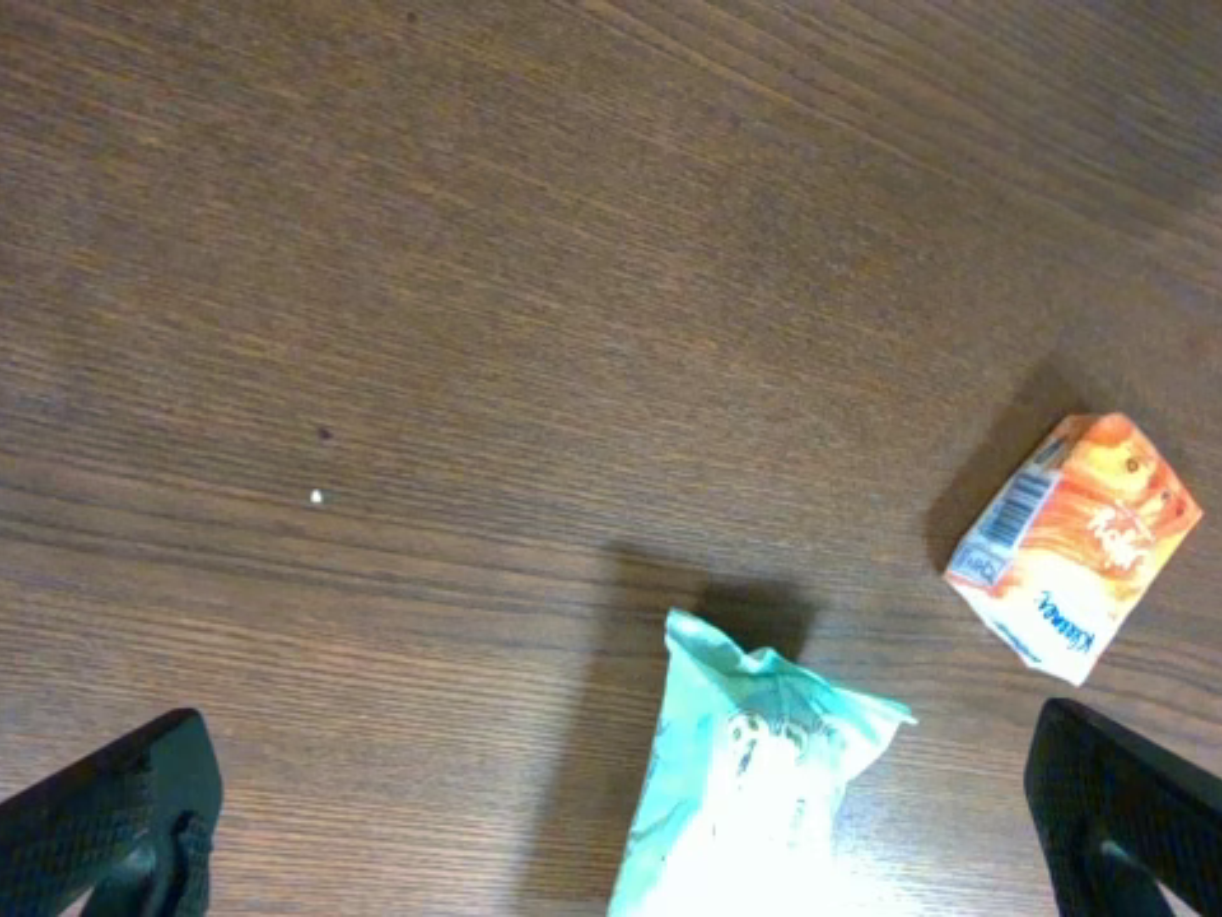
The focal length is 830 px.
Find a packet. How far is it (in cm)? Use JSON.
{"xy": [1093, 513], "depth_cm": 26.0}
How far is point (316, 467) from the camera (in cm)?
21.3
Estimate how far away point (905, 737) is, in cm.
28.3
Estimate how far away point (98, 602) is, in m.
0.202
